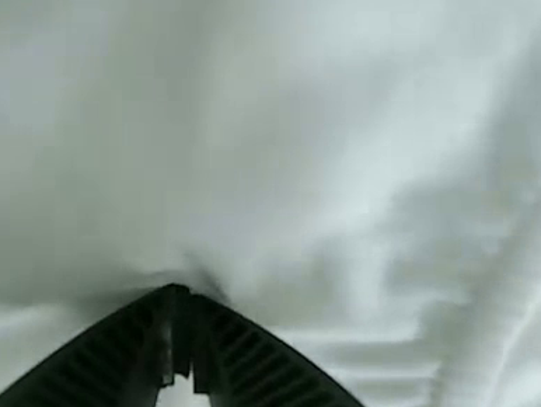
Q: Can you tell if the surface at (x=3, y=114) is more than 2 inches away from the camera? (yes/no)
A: yes
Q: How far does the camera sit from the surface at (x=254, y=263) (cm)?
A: 13.1
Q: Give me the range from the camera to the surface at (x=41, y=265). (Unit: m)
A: 0.121
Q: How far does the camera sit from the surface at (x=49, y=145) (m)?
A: 0.110
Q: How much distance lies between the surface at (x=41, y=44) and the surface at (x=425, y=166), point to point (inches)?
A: 3.0
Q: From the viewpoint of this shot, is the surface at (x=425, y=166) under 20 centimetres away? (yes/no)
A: yes
